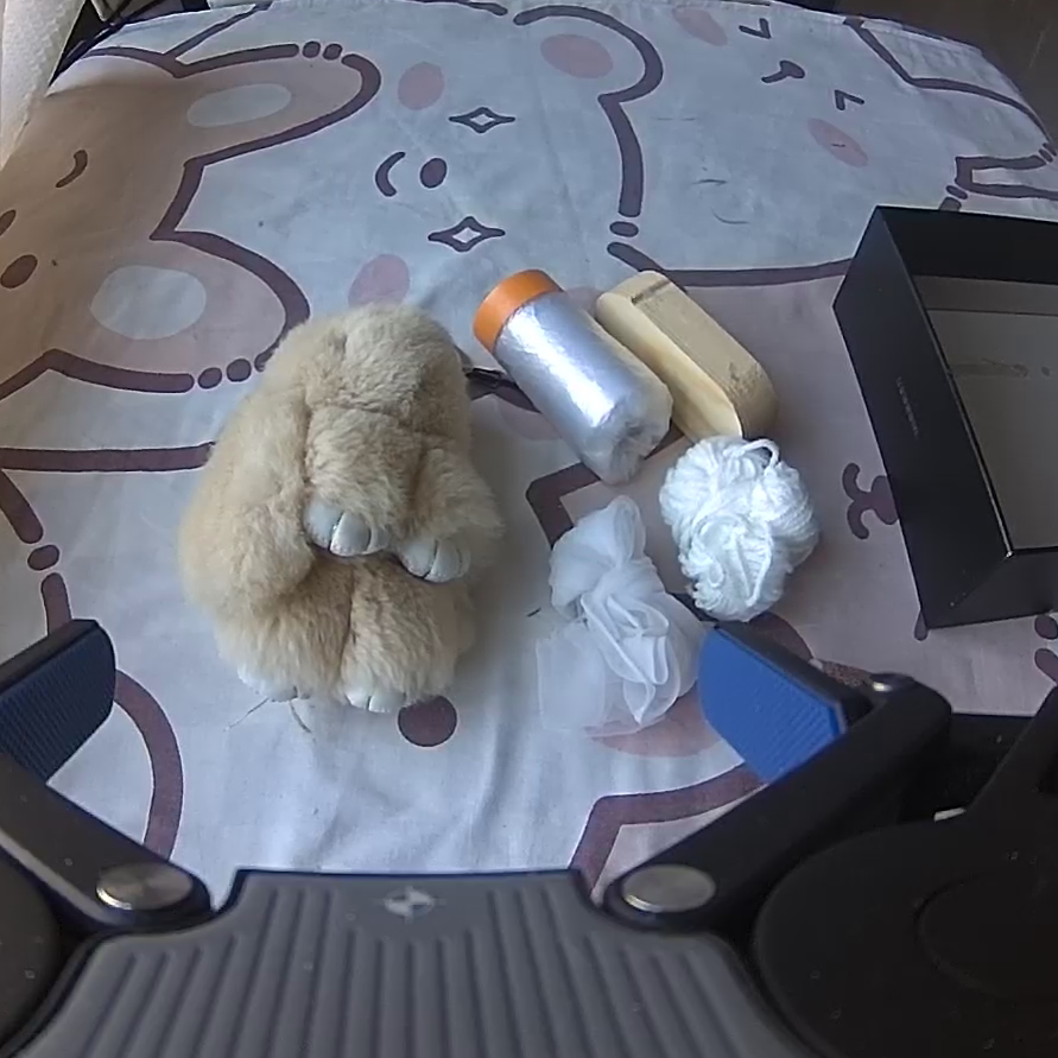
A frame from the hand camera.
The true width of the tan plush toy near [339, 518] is 10.4 cm.
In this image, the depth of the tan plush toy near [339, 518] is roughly 28.6 cm.
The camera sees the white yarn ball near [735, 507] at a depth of 31.3 cm.
